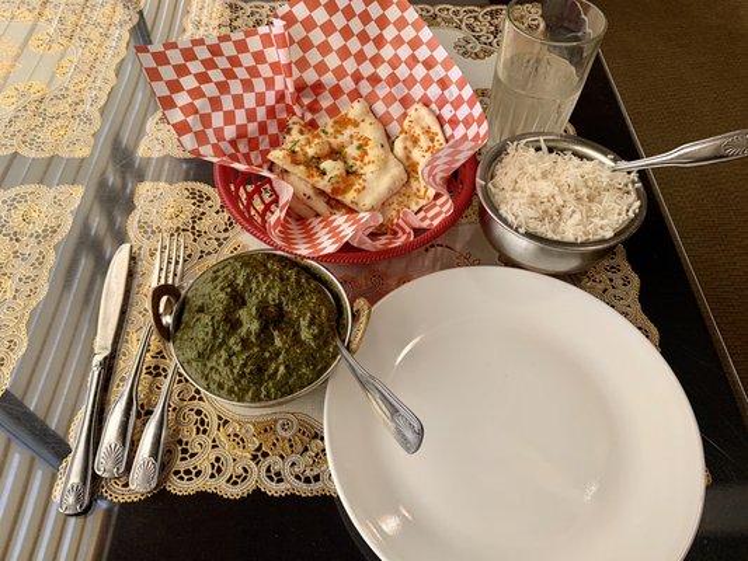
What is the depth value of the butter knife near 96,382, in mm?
The camera is 604 millimeters from the butter knife near 96,382.
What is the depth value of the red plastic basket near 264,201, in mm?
The camera is 720 millimeters from the red plastic basket near 264,201.
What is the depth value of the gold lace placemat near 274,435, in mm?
The camera is 596 millimeters from the gold lace placemat near 274,435.
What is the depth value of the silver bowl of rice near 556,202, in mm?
The camera is 647 millimeters from the silver bowl of rice near 556,202.
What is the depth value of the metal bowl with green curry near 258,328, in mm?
The camera is 574 millimeters from the metal bowl with green curry near 258,328.
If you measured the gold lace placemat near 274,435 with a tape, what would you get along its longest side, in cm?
Around 44.3 centimeters long.
